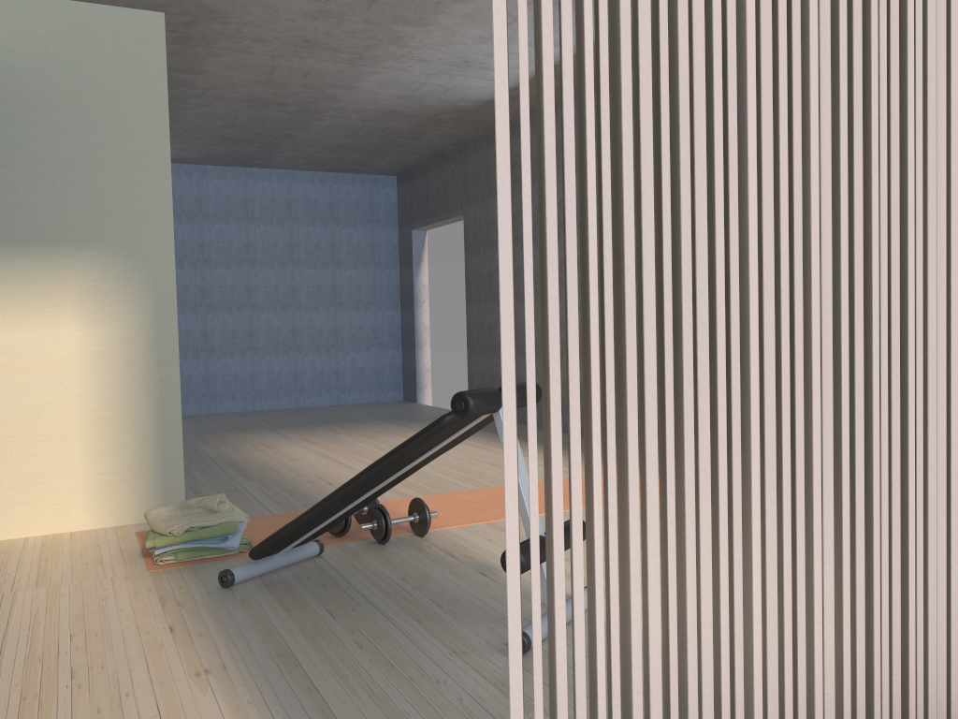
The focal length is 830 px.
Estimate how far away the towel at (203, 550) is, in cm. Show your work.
Opposite edges: (154, 560), (251, 541)
Physical span ≈ 42.7 cm
Span in pixels = sqrt((251 - 154)^2 + (560 - 541)^2) = 99 px
Distance from the camera = focal length * physical span / span in pixels = 830 * 42.7 / 99 = 358.0 cm
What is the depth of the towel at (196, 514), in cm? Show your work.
Opposite edges: (149, 527), (240, 509)
Physical span ≈ 40.1 cm
Span in pixels = sqrt((240 - 149)^2 + (527 - 509)^2) = 93 px
Distance from the camera = focal length * physical span / span in pixels = 830 * 40.1 / 93 = 357.9 cm
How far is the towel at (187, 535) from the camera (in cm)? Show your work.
Opposite edges: (145, 540), (238, 523)
Physical span ≈ 40.5 cm
Span in pixels = sqrt((238 - 145)^2 + (540 - 523)^2) = 95 px
Distance from the camera = focal length * physical span / span in pixels = 830 * 40.5 / 95 = 353.8 cm
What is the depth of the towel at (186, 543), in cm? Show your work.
Opposite edges: (154, 551), (242, 533)
Physical span ≈ 38.9 cm
Span in pixels = sqrt((242 - 154)^2 + (551 - 533)^2) = 90 px
Distance from the camera = focal length * physical span / span in pixels = 830 * 38.9 / 90 = 358.7 cm
